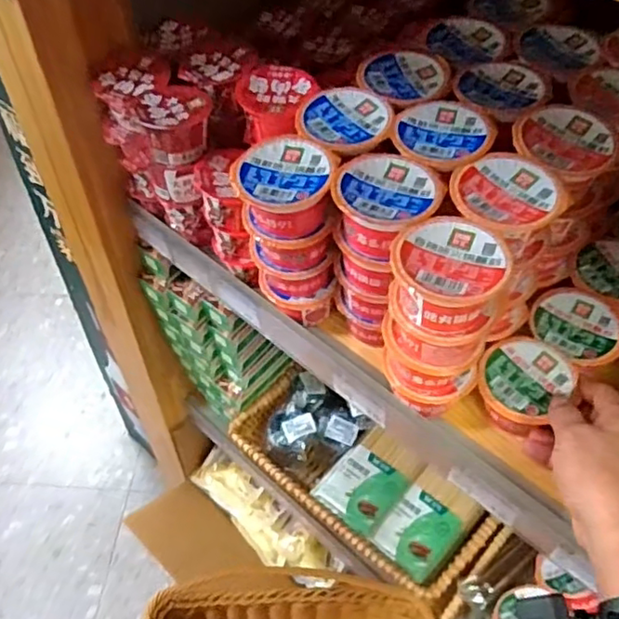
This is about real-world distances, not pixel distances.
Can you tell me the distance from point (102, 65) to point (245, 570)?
0.589 meters

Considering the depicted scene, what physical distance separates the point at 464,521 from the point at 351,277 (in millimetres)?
436

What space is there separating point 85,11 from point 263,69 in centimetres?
15.8

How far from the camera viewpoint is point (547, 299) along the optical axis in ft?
1.712

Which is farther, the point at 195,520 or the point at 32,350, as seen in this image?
the point at 32,350

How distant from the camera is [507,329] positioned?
1.644 feet

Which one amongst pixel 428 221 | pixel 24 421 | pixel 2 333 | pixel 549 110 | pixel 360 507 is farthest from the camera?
pixel 2 333

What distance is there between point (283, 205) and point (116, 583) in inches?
48.25

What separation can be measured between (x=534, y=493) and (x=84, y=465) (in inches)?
51.15

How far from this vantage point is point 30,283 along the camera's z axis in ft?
6.317

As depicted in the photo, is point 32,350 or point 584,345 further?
point 32,350

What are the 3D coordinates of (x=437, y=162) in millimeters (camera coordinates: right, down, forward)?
(93, -107, 445)

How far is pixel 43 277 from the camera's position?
193.2 cm

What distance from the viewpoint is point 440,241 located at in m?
0.400

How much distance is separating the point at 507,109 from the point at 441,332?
0.660ft

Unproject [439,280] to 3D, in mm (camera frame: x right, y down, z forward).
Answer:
(81, -18, 380)

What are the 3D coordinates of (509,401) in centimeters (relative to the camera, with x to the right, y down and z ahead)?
(15.3, 7.0, 46.7)

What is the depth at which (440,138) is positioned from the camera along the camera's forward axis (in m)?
0.459

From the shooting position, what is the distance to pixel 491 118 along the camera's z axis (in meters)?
0.470

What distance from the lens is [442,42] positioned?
21.18 inches

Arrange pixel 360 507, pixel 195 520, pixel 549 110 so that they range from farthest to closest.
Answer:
pixel 195 520 → pixel 360 507 → pixel 549 110

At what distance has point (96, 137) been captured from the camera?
593 mm

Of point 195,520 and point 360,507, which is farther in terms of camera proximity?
point 195,520
